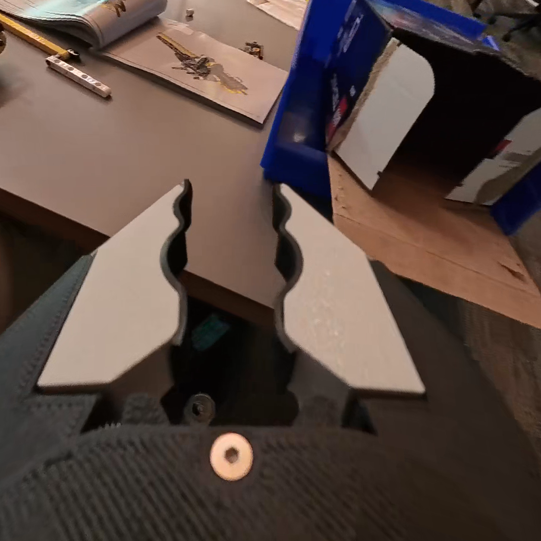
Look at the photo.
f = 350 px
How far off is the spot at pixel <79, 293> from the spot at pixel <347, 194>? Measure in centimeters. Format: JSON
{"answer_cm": 18.3}
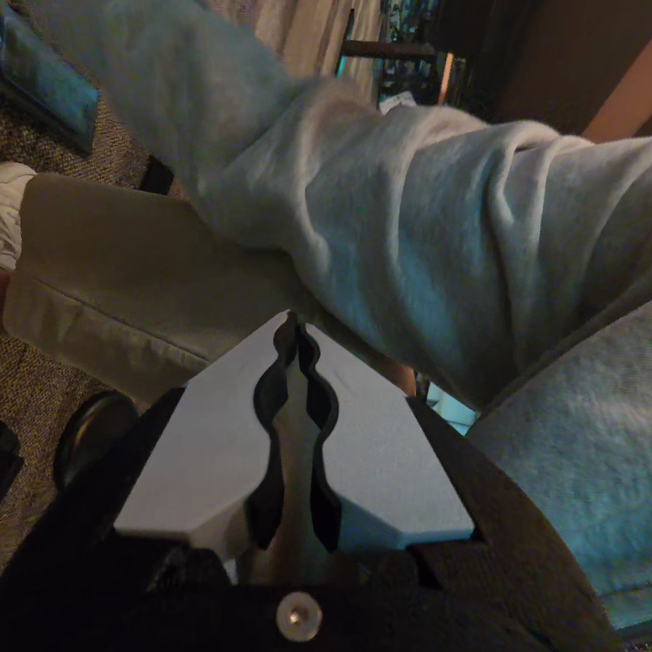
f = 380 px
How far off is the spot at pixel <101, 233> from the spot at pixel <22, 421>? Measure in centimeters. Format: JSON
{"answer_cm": 55.8}
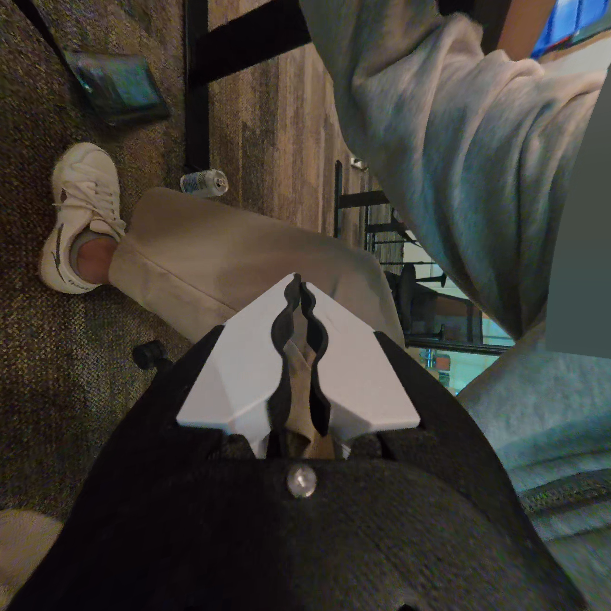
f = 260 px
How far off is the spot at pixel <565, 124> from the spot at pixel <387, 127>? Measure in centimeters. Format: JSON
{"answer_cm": 10.7}
